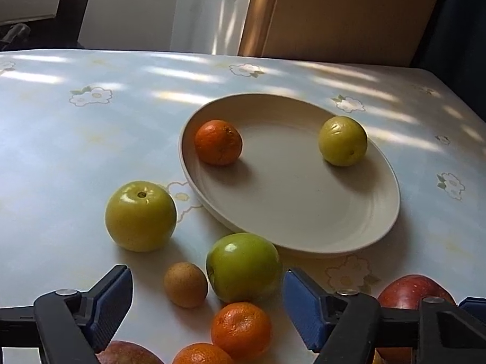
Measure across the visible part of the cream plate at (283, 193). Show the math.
Actual size ≈ 19.3 cm
Edge pixels: (182, 133), (398, 213)
Size in pixels = sqrt((398 - 182)^2 + (213 - 133)^2) = 230 px
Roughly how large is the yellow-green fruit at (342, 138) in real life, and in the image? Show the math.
Actual size ≈ 4.6 cm
Edge pixels: (342, 116), (342, 166)
Size in pixels = 166 - 116 = 50 px
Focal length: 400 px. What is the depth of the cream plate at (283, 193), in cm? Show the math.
Depth = focal length * actual size / size in pixels = 400 * 19.3 / 230 = 33.6 cm
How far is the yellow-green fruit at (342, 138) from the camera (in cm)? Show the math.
Depth = focal length * actual size / size in pixels = 400 * 4.6 / 50 = 36.8 cm
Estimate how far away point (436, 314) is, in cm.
8.1
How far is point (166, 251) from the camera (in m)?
0.271
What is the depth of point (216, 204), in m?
0.305
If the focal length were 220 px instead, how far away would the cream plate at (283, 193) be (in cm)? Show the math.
Depth = focal length * actual size / size in pixels = 220 * 19.3 / 230 = 18.5 cm
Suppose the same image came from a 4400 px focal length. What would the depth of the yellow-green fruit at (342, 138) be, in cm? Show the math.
Depth = focal length * actual size / size in pixels = 4400 * 4.6 / 50 = 404.8 cm
